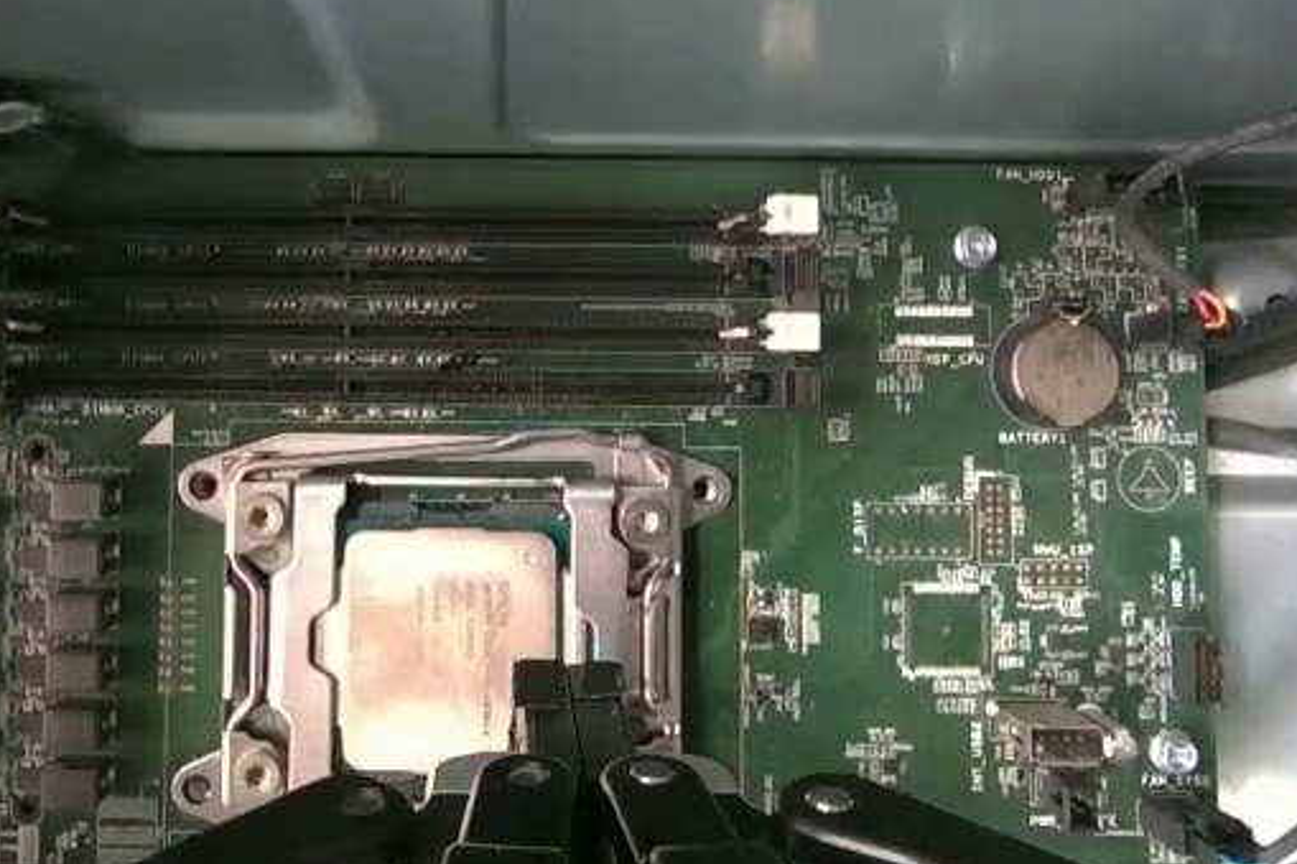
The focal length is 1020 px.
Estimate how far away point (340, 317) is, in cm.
19.0
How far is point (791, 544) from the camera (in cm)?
18.9
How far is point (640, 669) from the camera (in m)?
0.182
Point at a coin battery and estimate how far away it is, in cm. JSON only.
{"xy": [1058, 368], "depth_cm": 18.5}
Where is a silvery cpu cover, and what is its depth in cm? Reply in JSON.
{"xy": [276, 625], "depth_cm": 18.3}
